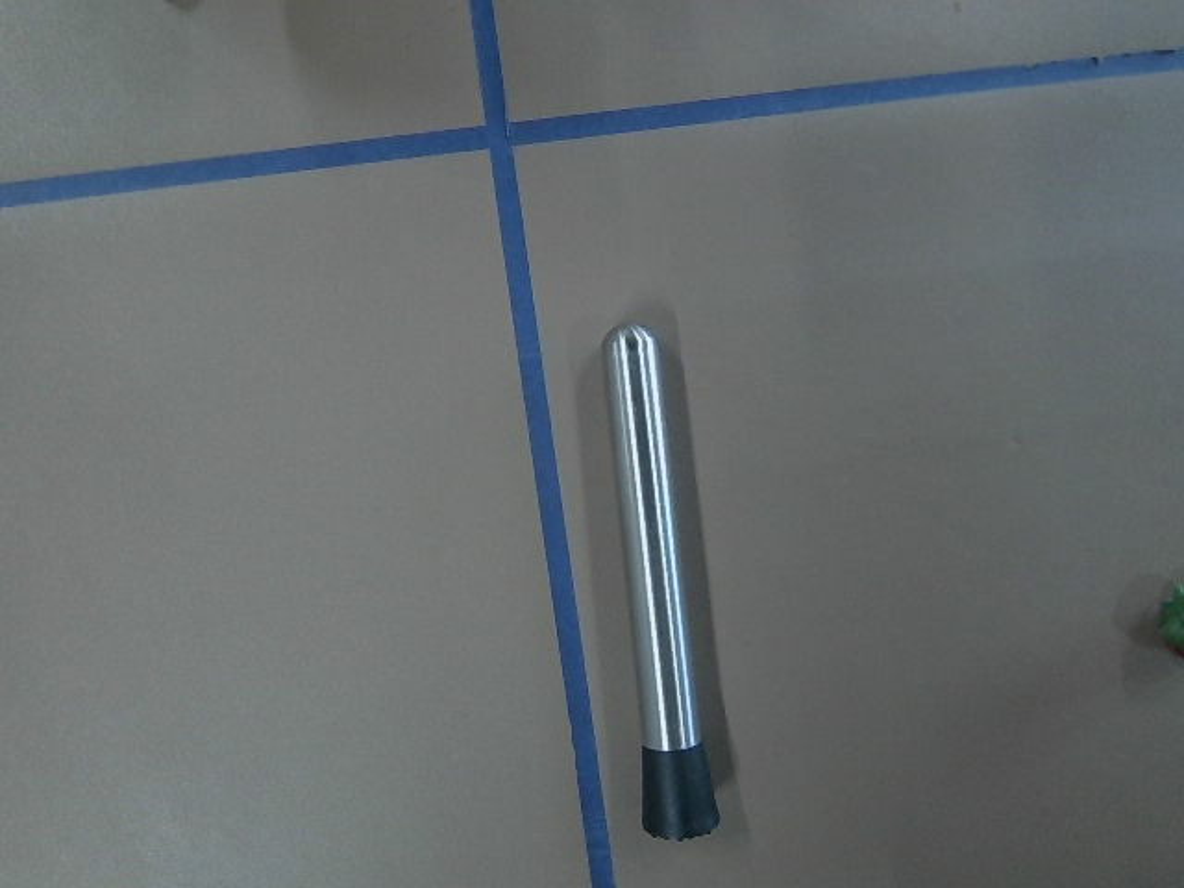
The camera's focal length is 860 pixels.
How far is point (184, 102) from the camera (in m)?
0.35
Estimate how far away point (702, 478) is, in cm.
37.0
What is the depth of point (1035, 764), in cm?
38.0
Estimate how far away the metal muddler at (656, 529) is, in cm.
35.1
